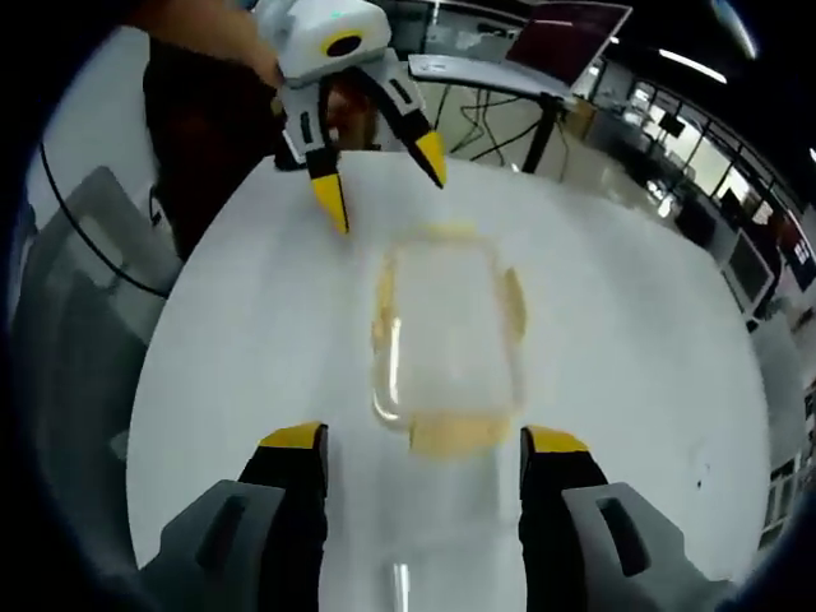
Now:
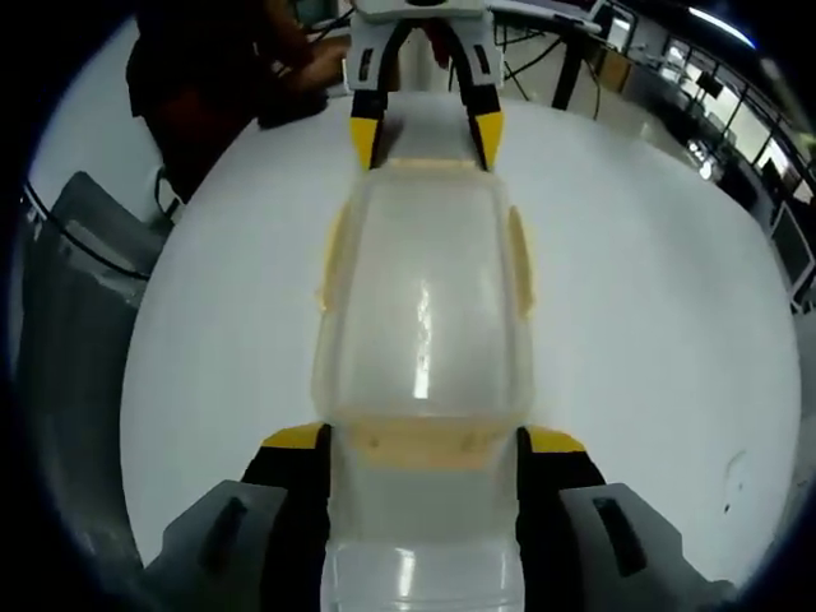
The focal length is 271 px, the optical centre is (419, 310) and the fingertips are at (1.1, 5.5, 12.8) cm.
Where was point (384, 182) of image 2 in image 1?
[404, 243]
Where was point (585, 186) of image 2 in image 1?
[552, 242]
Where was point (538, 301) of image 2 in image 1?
[525, 331]
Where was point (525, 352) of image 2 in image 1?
[521, 365]
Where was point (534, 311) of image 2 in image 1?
[523, 338]
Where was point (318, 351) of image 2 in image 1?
[370, 369]
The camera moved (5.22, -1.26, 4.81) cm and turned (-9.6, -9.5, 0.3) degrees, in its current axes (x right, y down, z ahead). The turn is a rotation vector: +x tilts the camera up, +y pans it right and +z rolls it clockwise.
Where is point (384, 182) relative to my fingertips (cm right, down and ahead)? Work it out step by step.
In image 1: (404, 243)
Lens distortion: small
With the camera's turn undone = (404, 243) rotated by (9.6, 9.5, -0.3) degrees = (449, 192)
Shift in x = 449 - 384 = 65 px
Pixels from centre = 449 - 419 = 30 px
Depth = (focal length × move right - pixels from centre × move ahead) / shift = (271 × 5.22 - 30 × 4.81) / 65 = (1414.62 - 144.3) / 65 = 1270.32 / 65 = 19.5 cm
Right of the camera ≈ -2.7 cm
Down from the camera ≈ -10.0 cm
Offset = (right, down, depth) - fingertips = (-2.7, -10.0, 19.5) - (1.1, 5.5, 12.8) = (-3.8, -15.5, 6.7) cm
Between the fingers? no
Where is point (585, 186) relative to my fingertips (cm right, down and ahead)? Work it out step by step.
In image 1: (552, 242)
Lens distortion: too large to triangulate
Depth by eye ≈ 18.9 cm
Right of the camera ≈ 14.8 cm
Down from the camera ≈ -11.0 cm
Offset = (right, down, depth) - fingertips = (14.8, -11.0, 18.9) - (1.1, 5.5, 12.8) = (13.7, -16.5, 6.1) cm
Between the fingers? no
